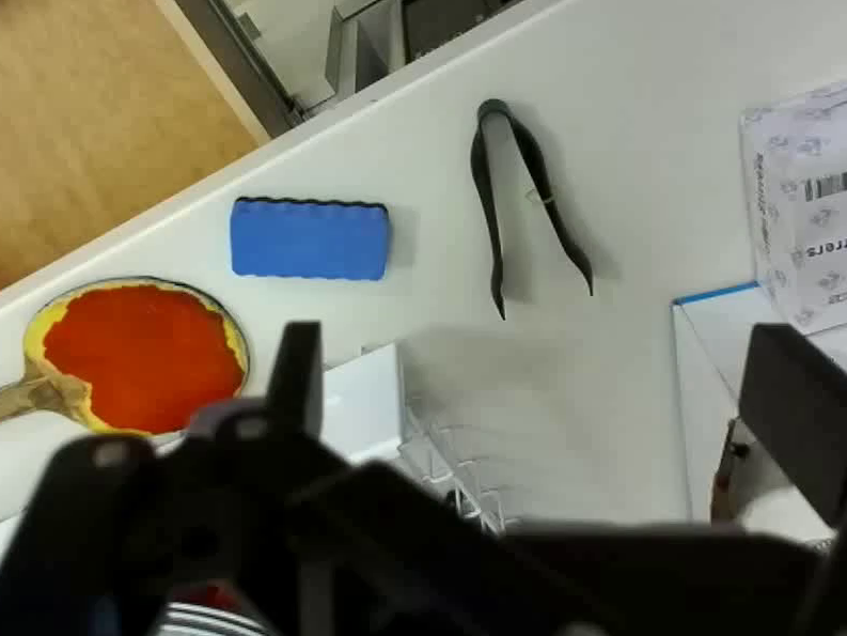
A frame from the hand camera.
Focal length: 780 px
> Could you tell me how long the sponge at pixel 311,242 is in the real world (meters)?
0.108 metres.
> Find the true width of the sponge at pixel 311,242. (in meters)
0.055 metres.
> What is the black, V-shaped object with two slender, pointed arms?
A pair of tongs
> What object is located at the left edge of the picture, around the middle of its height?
It is a worn table tennis paddle with a red face.
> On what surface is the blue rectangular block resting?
The blue block is resting on a white countertop.
